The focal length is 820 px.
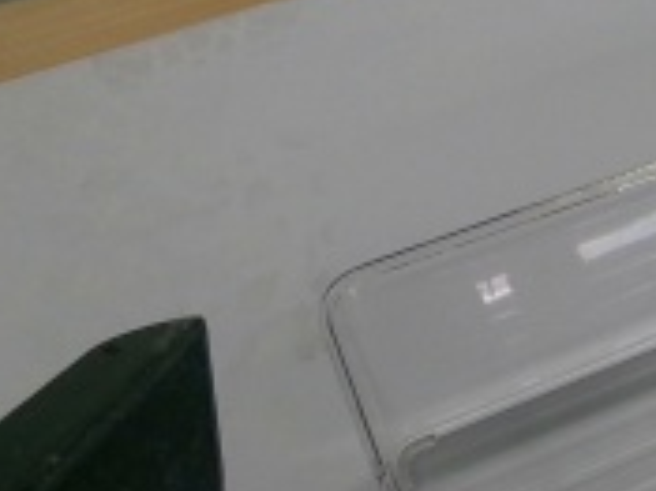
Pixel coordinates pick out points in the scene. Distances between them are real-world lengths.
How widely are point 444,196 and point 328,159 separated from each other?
0.049 meters

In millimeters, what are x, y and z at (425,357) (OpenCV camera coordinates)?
(30, 34, 244)

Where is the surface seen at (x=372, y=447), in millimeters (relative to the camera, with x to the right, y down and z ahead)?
(13, 57, 227)

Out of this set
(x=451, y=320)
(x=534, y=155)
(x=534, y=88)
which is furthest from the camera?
(x=534, y=88)

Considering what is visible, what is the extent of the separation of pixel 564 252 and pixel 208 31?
7.72 inches

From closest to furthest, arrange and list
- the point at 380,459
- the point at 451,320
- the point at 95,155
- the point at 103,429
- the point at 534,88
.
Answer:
the point at 103,429 → the point at 380,459 → the point at 451,320 → the point at 534,88 → the point at 95,155

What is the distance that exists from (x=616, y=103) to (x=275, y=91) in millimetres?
135

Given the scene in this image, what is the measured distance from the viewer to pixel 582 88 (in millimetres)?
304

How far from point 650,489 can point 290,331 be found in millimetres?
120

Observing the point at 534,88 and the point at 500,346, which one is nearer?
the point at 500,346

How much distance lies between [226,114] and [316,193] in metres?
0.061

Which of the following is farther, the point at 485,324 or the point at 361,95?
the point at 361,95

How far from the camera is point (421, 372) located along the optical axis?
240mm

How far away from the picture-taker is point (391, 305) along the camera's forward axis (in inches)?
10.19

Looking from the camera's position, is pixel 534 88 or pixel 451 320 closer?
pixel 451 320

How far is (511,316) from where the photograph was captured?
0.245m

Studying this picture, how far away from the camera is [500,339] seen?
9.49 inches

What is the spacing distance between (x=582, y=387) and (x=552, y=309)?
0.096 feet

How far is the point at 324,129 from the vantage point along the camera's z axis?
32.0cm

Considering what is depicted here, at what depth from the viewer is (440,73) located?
0.327m

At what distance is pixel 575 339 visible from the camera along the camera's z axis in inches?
9.24

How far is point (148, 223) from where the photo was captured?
30.8 cm

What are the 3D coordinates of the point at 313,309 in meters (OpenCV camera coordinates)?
(-0.004, 0.021, 0.266)
